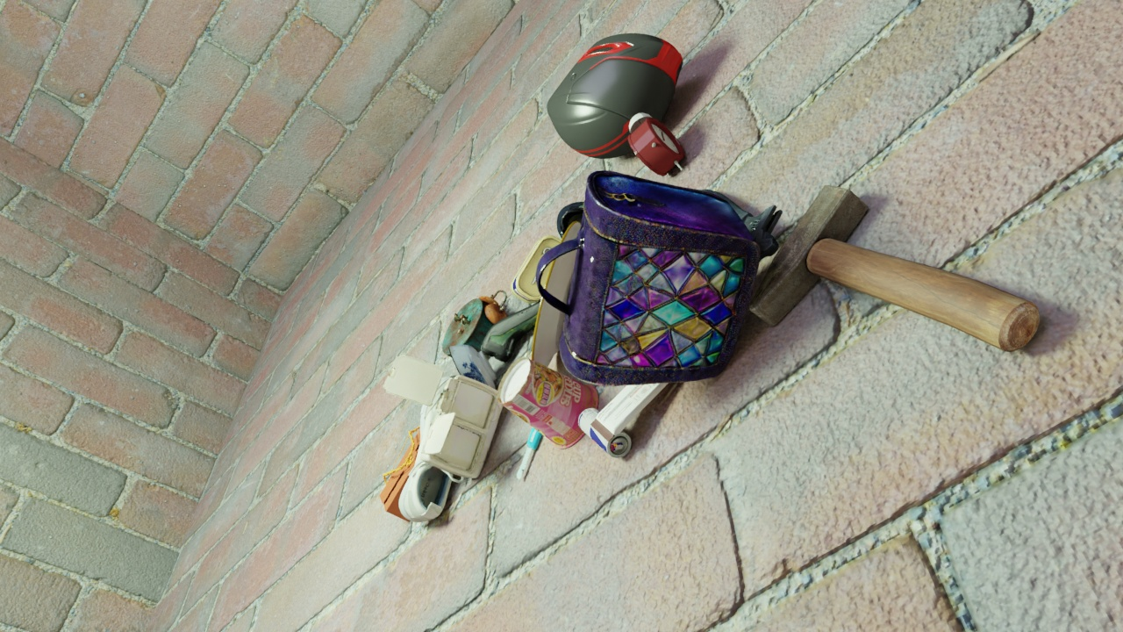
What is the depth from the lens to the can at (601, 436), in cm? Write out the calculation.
Opposite edges: (580, 414), (629, 452)
Actual size parallel to the image plane ≈ 7.7 cm
Apparent size = √((629 − 580)² + (452 − 414)²) = 62 px
Focal length ≈ 810 px
Distance from the camera = focal length × actual size ÷ apparent size = 810 × 7.7 ÷ 62 = 100.6 cm
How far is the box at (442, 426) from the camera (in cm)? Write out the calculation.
Opposite edges: (383, 386), (495, 431)
Actual size parallel to the image plane ≈ 17.9 cm
Apparent size = √((495 − 383)² + (431 − 386)²) = 121 px
Distance from the camera = focal length × actual size ÷ apparent size = 810 × 17.9 ÷ 121 = 119.8 cm
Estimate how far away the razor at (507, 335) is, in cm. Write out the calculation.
Opposite edges: (537, 302), (492, 356)
Actual size parallel to the image plane ≈ 11.7 cm
Apparent size = √((537 − 492)² + (356 − 302)²) = 70 px
Distance from the camera = focal length × actual size ÷ apparent size = 810 × 11.7 ÷ 70 = 135.4 cm
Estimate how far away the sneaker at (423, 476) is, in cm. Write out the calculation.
Opposite edges: (431, 407), (404, 517)
Actual size parallel to the image plane ≈ 18.1 cm
Apparent size = √((431 − 404)² + (517 − 407)²) = 113 px
Distance from the camera = focal length × actual size ÷ apparent size = 810 × 18.1 ÷ 113 = 129.7 cm
